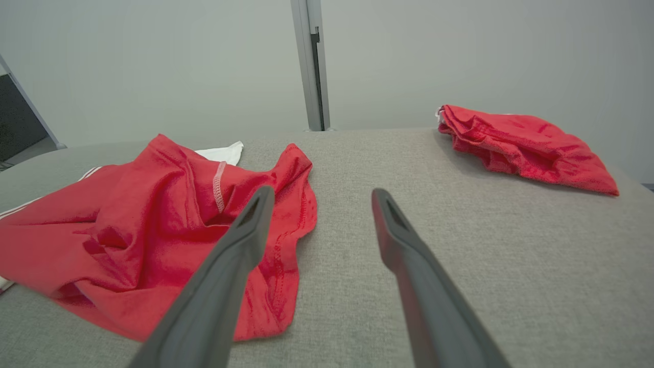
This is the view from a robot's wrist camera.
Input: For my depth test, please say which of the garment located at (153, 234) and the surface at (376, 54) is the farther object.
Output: The surface at (376, 54)
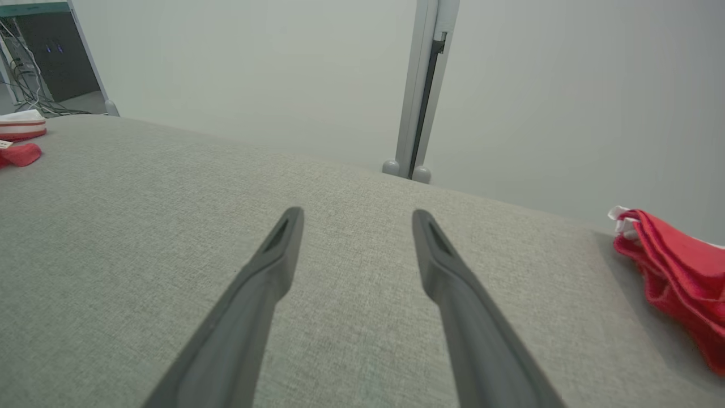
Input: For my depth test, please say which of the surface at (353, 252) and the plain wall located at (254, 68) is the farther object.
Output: The plain wall located at (254, 68)
